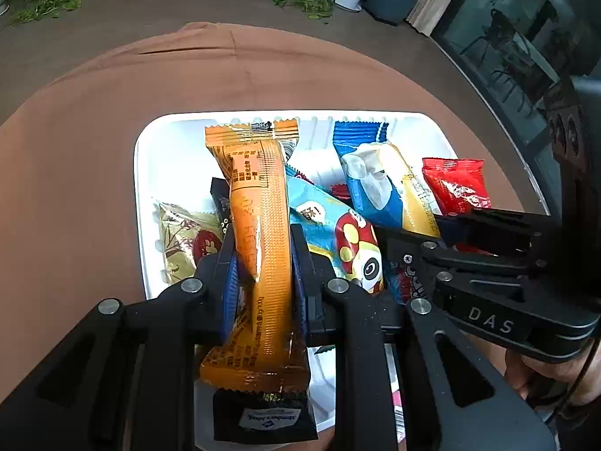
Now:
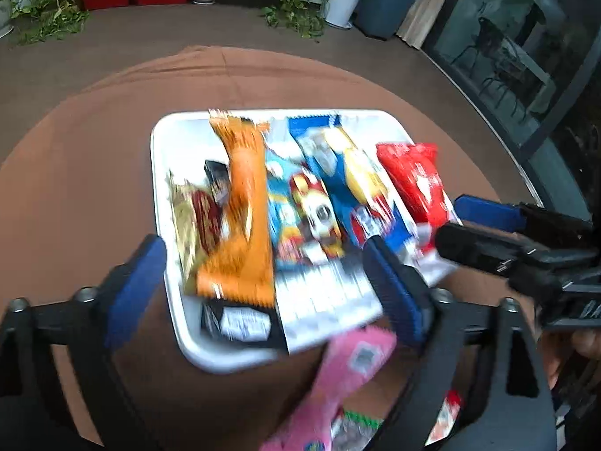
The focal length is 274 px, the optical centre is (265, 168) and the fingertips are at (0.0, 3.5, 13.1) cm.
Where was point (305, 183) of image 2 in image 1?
[355, 232]
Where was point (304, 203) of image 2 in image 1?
[354, 262]
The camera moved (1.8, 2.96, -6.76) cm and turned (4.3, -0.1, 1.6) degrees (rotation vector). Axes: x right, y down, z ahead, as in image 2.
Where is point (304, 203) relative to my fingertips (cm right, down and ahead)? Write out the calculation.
Same point in image 1: (354, 262)
Lens distortion: small
Corrected for the turn = (354, 262) rotated by (-4.3, 0.1, -1.6) degrees = (360, 283)
Parallax in y = 283 - 203 = 80 px
Pixels from centre = 283 - 168 = 115 px
Depth = (focal length · move down - pixels from centre · move ahead) / parallax = (274 · 2.96 - 115 · (-6.76)) / 80 = (811.04 - (-777.4)) / 80 = 1588.44 / 80 = 19.9 cm
Right of the camera = (x - centre x) · depth / focal length = (304 - 265) · 19.9 / 274 = 2.8 cm
Down from the camera = (y - centre y) · depth / focal length = (203 - 168) · 19.9 / 274 = 2.5 cm
From the fingertips = (right, down, depth) - fingertips = (2.8, 2.5, 19.9) - (0.0, 3.5, 13.1) = (2.8, -1.0, 6.8) cm
Between the fingers? no
